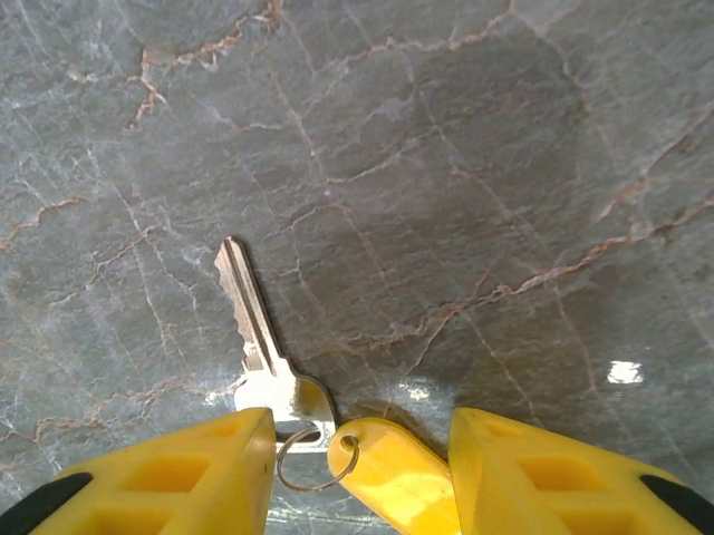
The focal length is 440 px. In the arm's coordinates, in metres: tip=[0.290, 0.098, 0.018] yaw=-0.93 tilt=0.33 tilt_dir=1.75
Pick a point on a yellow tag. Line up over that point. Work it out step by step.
Yellow tag: pixel (391, 474)
Spot straight below the gripper: (366, 420)
Offset right in the picture ≈ 0.005 m
Offset up in the picture ≈ -0.013 m
Picture right, in the arm's axes = (cos(yaw), sin(yaw)) = (cos(-0.93), sin(-0.93)) = (0.598, -0.802)
Picture up, in the arm's axes = (-sin(yaw), cos(yaw)) = (0.802, 0.598)
Move = offset right × picture right + offset up × picture up = 0.005 × (0.598, -0.802) + (-0.013) × (0.802, 0.598) = (-0.007, -0.012) m
Target = tip + move = (0.290, 0.098) + (-0.007, -0.012) = (0.283, 0.086) m
Length of the move = √((-0.007)² + (-0.012)²) = 0.014 m
Lined up already (within 0.02 m)? 0.014 < 0.02, so yes
